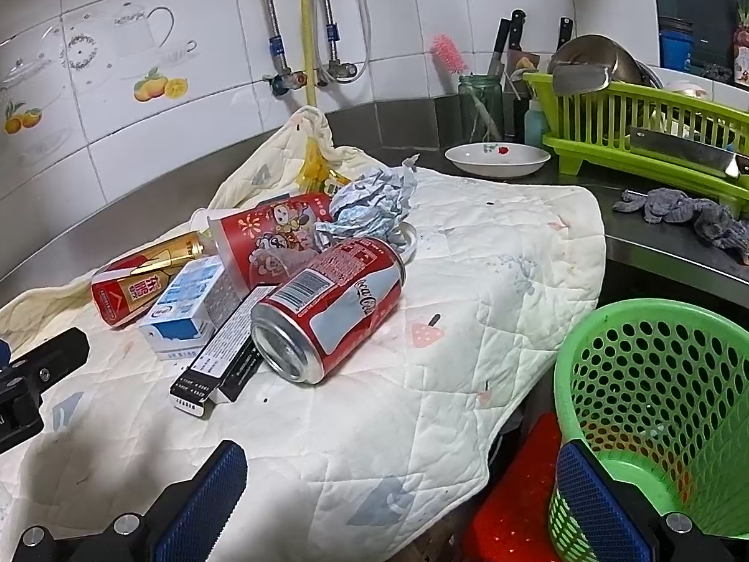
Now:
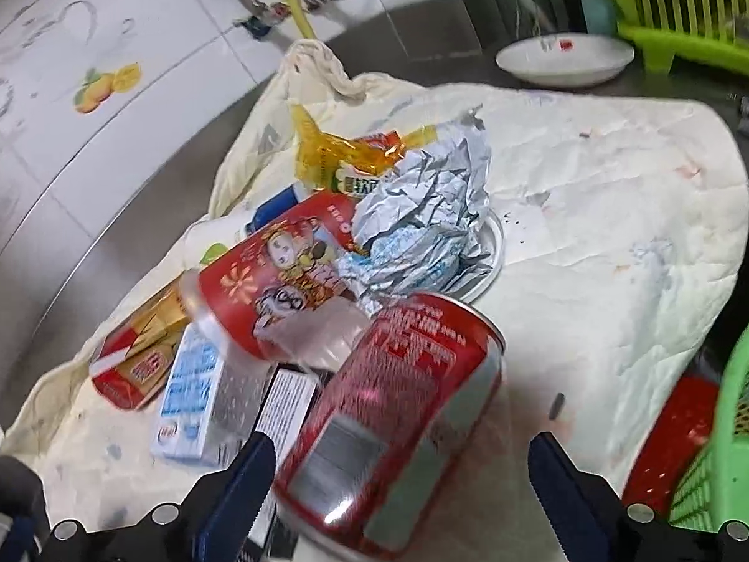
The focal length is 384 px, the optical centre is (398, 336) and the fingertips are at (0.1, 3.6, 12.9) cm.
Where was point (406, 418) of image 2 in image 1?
[345, 275]
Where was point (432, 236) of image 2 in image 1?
[374, 212]
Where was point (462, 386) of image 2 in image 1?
[379, 271]
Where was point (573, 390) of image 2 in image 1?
[446, 315]
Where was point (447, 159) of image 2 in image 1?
[391, 177]
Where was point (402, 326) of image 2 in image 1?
[350, 242]
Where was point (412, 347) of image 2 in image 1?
[354, 248]
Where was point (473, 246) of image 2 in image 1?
[396, 229]
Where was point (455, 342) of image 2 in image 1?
[377, 251]
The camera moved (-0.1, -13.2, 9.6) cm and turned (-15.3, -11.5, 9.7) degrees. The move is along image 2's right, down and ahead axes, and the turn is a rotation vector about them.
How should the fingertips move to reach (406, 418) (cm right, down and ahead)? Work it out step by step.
Match in image 1: (345, 275)
Lens distortion: small
Without the rotation = (345, 275) rotated by (15.3, 11.5, -9.7) degrees = (402, 168)
Parallax in y = 168 - 418 = -250 px
Pixels from centre = 168 - 336 = -168 px
Depth = (focal length * move down - pixels from centre * move ahead) / parallax = (384 * (-13.2) - (-168) * 9.6) / (-250) = (-5068.8 - (-1612.8)) / (-250) = -3456 / (-250) = 13.8 cm
Right of the camera = (x - centre x) * depth / focal length = (406 - 398) * 13.8 / 384 = 0.3 cm
Down from the camera = (y - centre y) * depth / focal length = (418 - 336) * 13.8 / 384 = 2.9 cm
Offset = (right, down, depth) - fingertips = (0.3, 2.9, 13.8) - (0.1, 3.6, 12.9) = (0.2, -0.7, 0.9) cm
Would the fingertips close on that exact spot? maybe
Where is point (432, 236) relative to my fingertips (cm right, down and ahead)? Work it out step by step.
Match in image 1: (374, 212)
Lens distortion: small
Without the rotation = (374, 212) rotated by (15.3, 11.5, -9.7) degrees = (420, 85)
Parallax in y = 85 - 236 = -151 px
Pixels from centre = 85 - 336 = -251 px
Depth = (focal length * move down - pixels from centre * move ahead) / parallax = (384 * (-13.2) - (-251) * 9.6) / (-151) = (-5068.8 - (-2409.6)) / (-151) = -2659.2 / (-151) = 17.6 cm
Right of the camera = (x - centre x) * depth / focal length = (432 - 398) * 17.6 / 384 = 1.6 cm
Down from the camera = (y - centre y) * depth / focal length = (236 - 336) * 17.6 / 384 = -4.6 cm
Offset = (right, down, depth) - fingertips = (1.6, -4.6, 17.6) - (0.1, 3.6, 12.9) = (1.5, -8.2, 4.7) cm
Would the fingertips close on that exact spot? no
